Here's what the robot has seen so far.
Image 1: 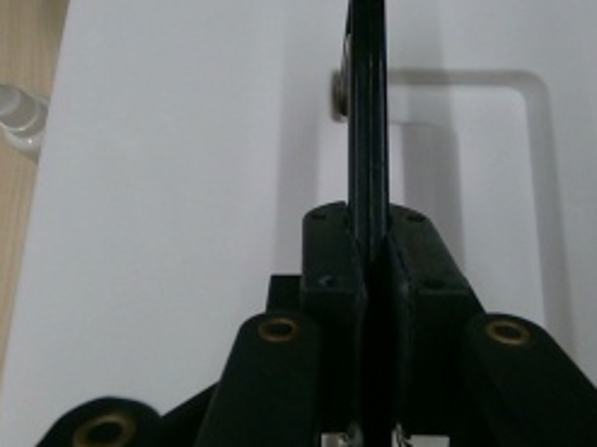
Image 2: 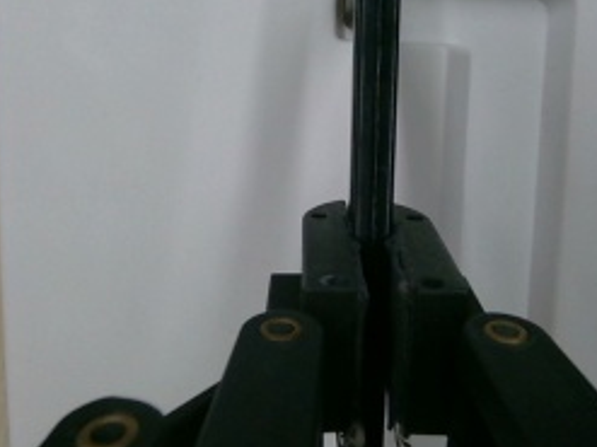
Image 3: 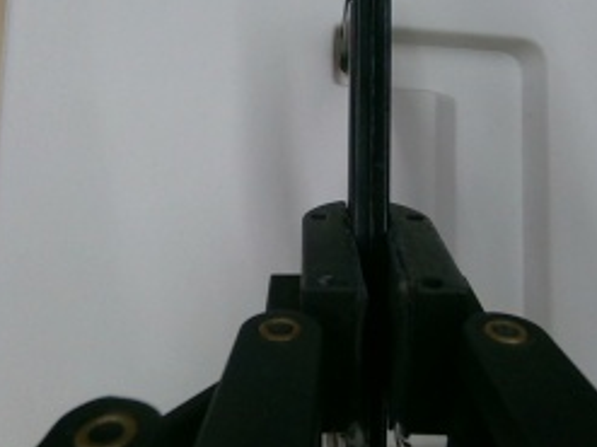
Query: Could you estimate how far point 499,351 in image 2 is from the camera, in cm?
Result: From the lens, point 499,351 in image 2 is about 6.6cm away.
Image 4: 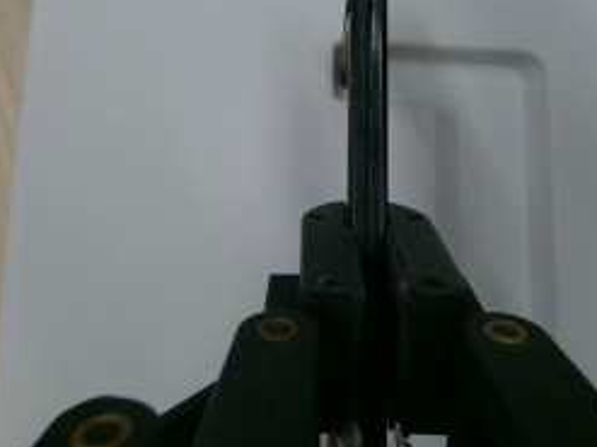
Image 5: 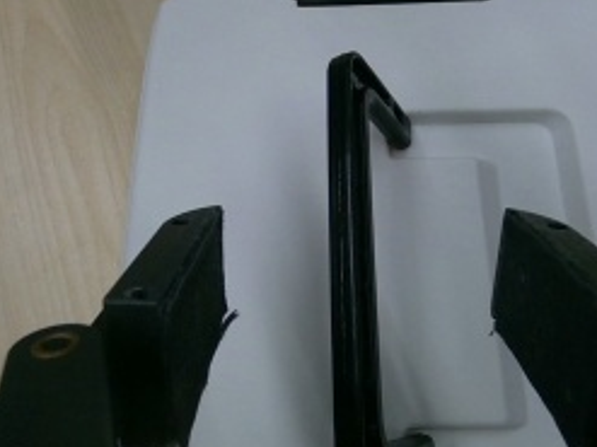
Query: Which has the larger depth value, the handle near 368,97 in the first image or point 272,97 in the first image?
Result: Depth comparison of the handle near 368,97 in the first image and point 272,97 in the first image: the farther is point 272,97 in the first image.
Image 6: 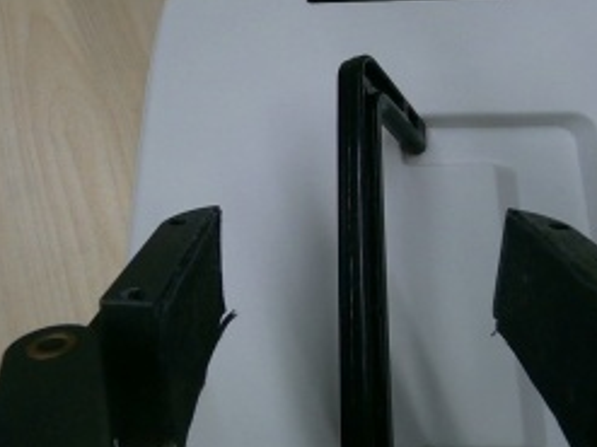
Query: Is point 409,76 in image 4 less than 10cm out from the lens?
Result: nope
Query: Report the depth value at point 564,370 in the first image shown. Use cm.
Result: In camera coordinates, point 564,370 in the first image shown has a depth of 6.3cm.
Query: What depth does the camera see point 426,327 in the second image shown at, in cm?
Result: In camera coordinates, point 426,327 in the second image shown has a depth of 7.4cm.
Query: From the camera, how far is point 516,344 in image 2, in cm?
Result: The depth of point 516,344 in image 2 is 6.7cm.
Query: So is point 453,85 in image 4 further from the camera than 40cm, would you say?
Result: nope
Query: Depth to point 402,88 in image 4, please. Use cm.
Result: Point 402,88 in image 4 appears at a camera distance of 16.6cm.
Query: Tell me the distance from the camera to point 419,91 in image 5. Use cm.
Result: The distance between the lens and point 419,91 in image 5 is 17.4cm.
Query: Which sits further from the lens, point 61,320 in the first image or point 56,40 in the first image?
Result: Seen from the camera, of point 56,40 in the first image and point 61,320 in the first image the further one is point 56,40 in the first image.
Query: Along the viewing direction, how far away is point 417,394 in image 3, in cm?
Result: Point 417,394 in image 3 is at a depth of 7.7cm.
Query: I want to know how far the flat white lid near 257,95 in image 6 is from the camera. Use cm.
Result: Seen from the camera, the flat white lid near 257,95 in image 6 lies at a depth of 17.0cm.
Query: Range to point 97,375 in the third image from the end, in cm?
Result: The distance between the lens and point 97,375 in the third image from the end is 16.6cm.
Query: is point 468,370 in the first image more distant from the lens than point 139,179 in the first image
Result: nope
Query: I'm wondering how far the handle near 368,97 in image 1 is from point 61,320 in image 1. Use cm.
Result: Taking depth into account, point 61,320 in image 1 and the handle near 368,97 in image 1 are 9.9cm apart.
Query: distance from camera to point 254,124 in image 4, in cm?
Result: Point 254,124 in image 4 is at a depth of 16.9cm.
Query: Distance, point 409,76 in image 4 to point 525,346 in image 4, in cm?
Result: The actual distance between point 409,76 in image 4 and point 525,346 in image 4 is close to 11.7cm.
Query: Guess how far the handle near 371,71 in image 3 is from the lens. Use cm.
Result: The camera is separated from the handle near 371,71 in image 3 by 8.8cm.
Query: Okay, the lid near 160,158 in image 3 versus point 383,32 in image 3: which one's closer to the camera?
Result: Of the lid near 160,158 in image 3 and point 383,32 in image 3, the lower depth value goes to point 383,32 in image 3.
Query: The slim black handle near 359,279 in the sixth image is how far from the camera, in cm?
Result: As far as I can tell, the slim black handle near 359,279 in the sixth image is 10.8cm from the camera.
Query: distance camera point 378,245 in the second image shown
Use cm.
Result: The camera is separated from point 378,245 in the second image shown by 8.7cm.
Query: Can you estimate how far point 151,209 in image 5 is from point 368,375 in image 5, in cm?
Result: A straight line from point 368,375 in image 5 to point 151,209 in image 5 would be 9.1cm long.
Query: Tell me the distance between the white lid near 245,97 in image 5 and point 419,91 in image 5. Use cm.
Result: distance from the white lid near 245,97 in image 5 to point 419,91 in image 5 is roughly 5.9cm
